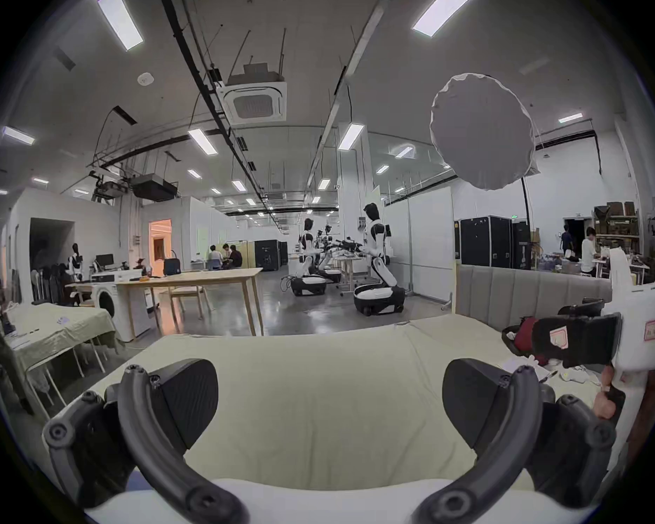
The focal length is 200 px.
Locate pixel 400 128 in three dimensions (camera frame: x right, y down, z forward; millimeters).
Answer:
(2488, -4637, 5591)

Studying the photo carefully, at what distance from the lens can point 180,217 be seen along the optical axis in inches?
224.26

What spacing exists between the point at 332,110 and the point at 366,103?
144.3 cm

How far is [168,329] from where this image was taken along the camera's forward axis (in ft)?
6.959

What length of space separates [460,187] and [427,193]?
211.89 inches

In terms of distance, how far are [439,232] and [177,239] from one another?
301.16 inches

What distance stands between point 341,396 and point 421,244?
3.123m

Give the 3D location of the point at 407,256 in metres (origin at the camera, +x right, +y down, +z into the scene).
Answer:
(1.494, -0.103, 3.509)

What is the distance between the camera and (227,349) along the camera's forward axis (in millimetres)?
908

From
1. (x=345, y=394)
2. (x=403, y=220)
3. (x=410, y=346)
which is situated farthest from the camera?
(x=403, y=220)

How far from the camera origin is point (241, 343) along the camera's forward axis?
0.990 metres

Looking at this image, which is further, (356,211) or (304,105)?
(356,211)

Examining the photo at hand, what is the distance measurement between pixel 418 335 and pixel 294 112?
6327 millimetres

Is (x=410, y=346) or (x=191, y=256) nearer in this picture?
(x=410, y=346)

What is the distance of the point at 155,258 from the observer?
5.689m

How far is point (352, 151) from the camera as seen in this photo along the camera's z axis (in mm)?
5946

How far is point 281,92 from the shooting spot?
2.192 metres

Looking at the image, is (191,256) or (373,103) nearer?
(373,103)

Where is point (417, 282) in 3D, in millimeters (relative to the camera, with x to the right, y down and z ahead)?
(1598, 359, 3315)

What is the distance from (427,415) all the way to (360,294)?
228.5 centimetres

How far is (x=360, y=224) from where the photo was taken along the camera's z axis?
5.899m

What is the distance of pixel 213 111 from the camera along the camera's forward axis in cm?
256.0

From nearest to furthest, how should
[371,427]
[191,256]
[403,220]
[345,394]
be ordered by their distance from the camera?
[371,427] → [345,394] → [403,220] → [191,256]
